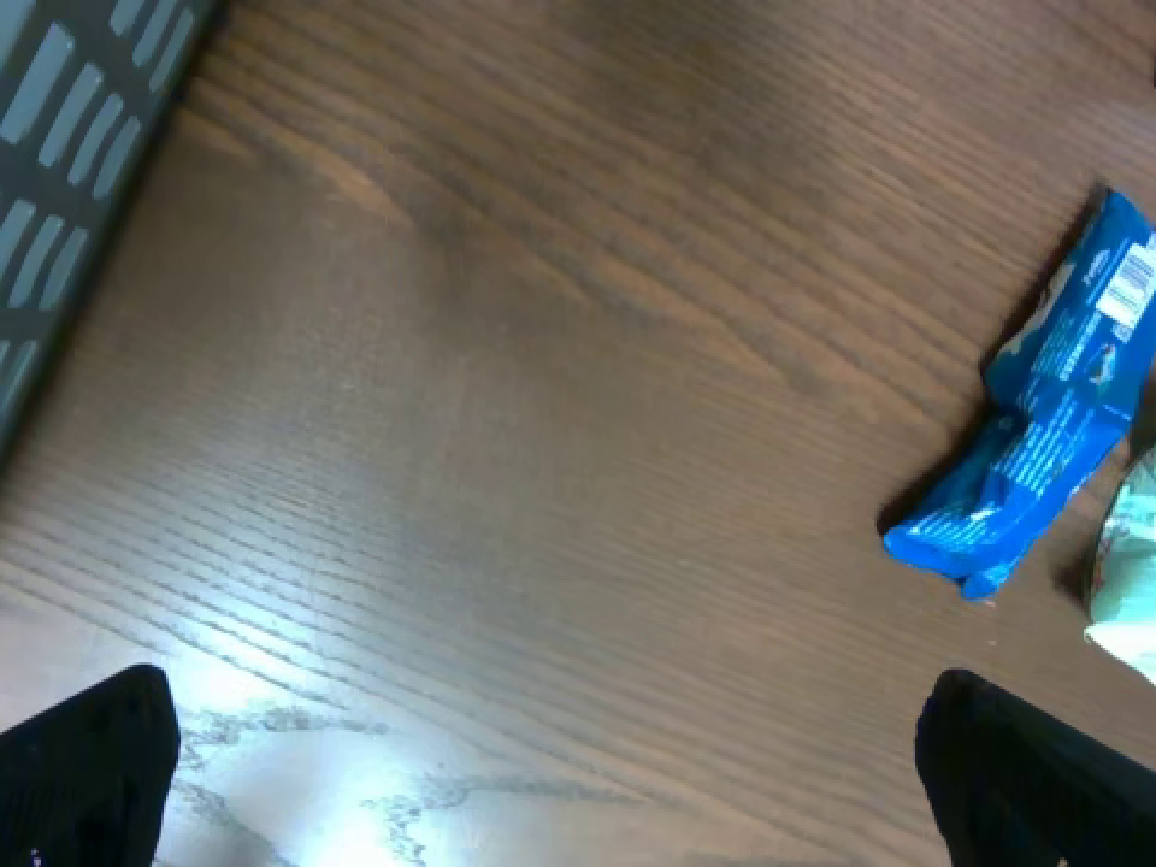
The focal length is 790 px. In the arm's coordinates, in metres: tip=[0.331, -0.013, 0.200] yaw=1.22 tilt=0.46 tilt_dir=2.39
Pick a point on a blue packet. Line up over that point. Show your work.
Blue packet: pixel (1070, 369)
Going straight down, the gripper lands at: (434, 506)
Gap right in the image: about 0.241 m
Gap up in the image: about 0.054 m
Image right, in the arm's axes = (cos(yaw), sin(yaw)) = (cos(1.22), sin(1.22)) = (0.344, 0.939)
Image up, in the arm's axes = (-sin(yaw), cos(yaw)) = (-0.939, 0.344)
Move = gap right * image right + gap up * image up = 0.241 * (0.344, 0.939) + 0.054 * (-0.939, 0.344) = (0.032, 0.245) m
New position = tip + move = (0.331, -0.013) + (0.032, 0.245) = (0.363, 0.232) m
Distance to move = sqrt(0.032^2 + 0.245^2) = 0.247 m
Already lined up (within 0.02 m)? 0.247 >= 0.02, so no
